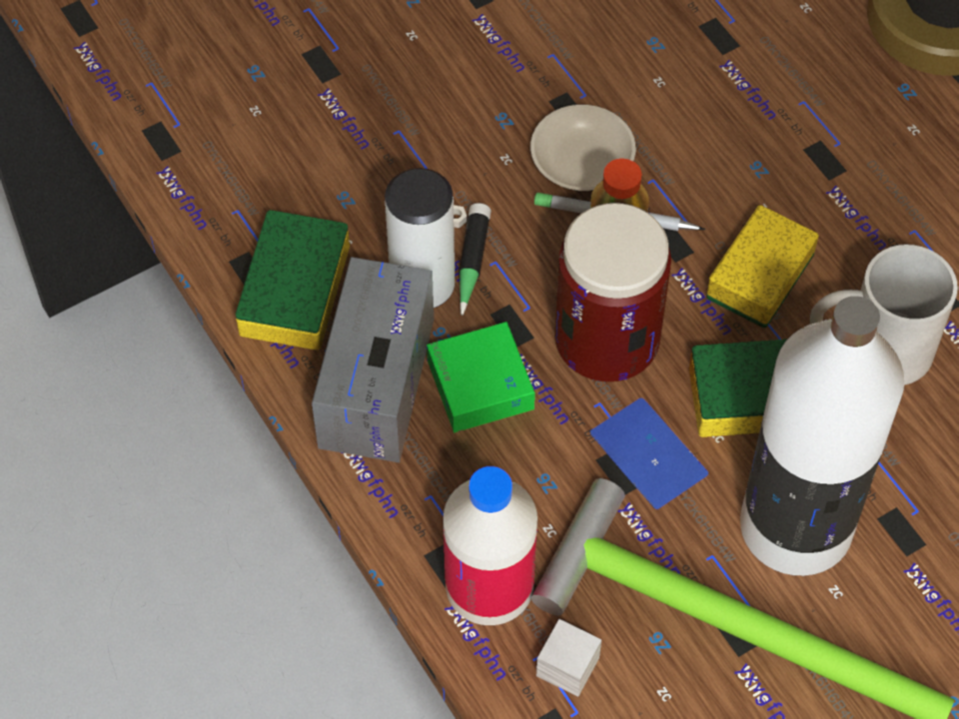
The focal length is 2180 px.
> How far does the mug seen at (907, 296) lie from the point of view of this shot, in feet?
6ft
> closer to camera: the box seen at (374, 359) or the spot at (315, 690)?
the box seen at (374, 359)
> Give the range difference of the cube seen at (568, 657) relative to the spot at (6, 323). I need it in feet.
-4ft
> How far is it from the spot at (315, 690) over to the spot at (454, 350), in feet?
3ft
